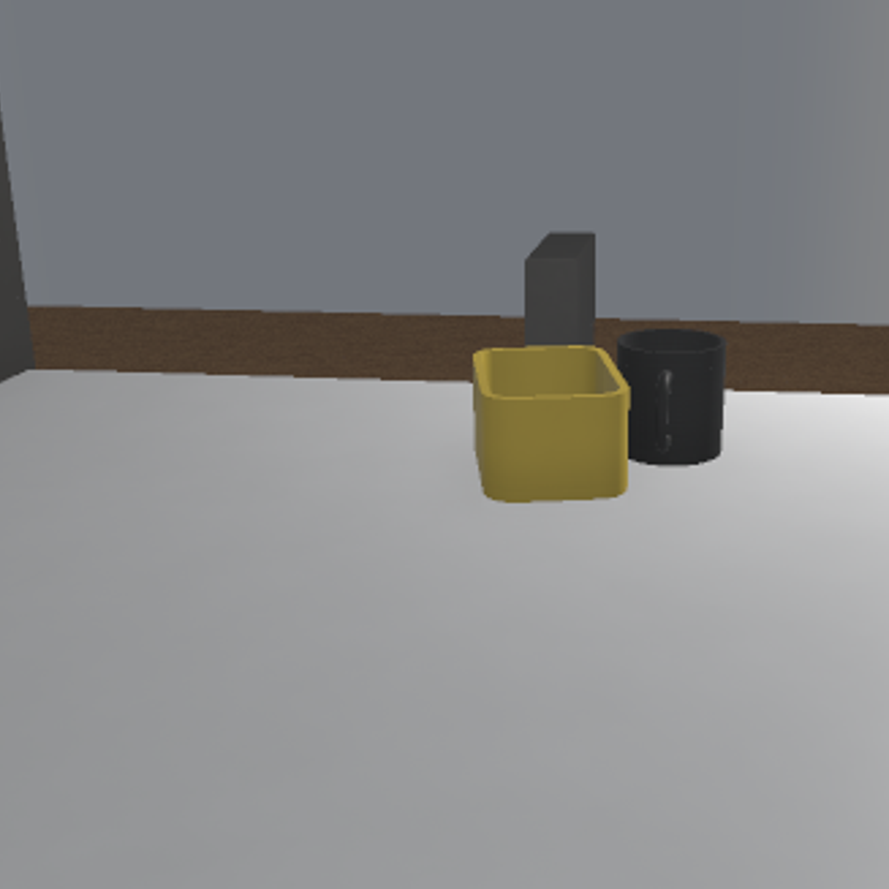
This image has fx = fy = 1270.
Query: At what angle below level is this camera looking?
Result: 18 deg
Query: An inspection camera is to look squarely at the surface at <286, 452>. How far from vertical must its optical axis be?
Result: 0 deg
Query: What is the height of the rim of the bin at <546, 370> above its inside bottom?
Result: 7 centimeters
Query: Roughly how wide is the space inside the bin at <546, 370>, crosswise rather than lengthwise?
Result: 10 centimeters
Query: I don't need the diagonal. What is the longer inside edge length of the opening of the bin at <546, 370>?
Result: 14 centimeters
